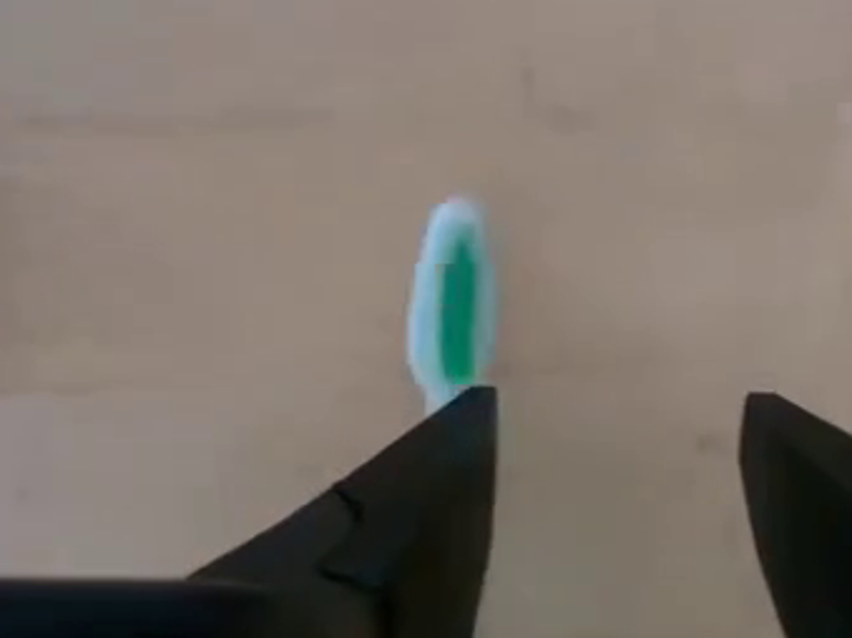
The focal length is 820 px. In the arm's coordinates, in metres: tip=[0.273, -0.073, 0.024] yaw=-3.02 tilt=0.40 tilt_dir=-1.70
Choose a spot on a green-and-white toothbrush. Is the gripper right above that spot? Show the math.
Green-and-white toothbrush: at (453, 305)
Going straight down, the gripper lands at: (579, 397)
Gap right in the picture ≈ -0.022 m
Gap up in the picture ≈ 0.016 m
Picture right, in the arm's axes = (cos(yaw), sin(yaw)) = (cos(-3.02), sin(-3.02)) = (-0.993, -0.121)
Picture up, in the arm's axes = (-sin(yaw), cos(yaw)) = (0.121, -0.993)
Move = gap right × picture right + gap up × picture up = -0.022 × (-0.993, -0.121) + 0.016 × (0.121, -0.993) = (0.024, -0.013) m
Target = tip + move = (0.273, -0.073) + (0.024, -0.013) = (0.297, -0.086) m
Distance to move = √(0.024² + (-0.013)²) = 0.027 m
Lined up (within 0.02 m)? 0.027 ≥ 0.02, so no
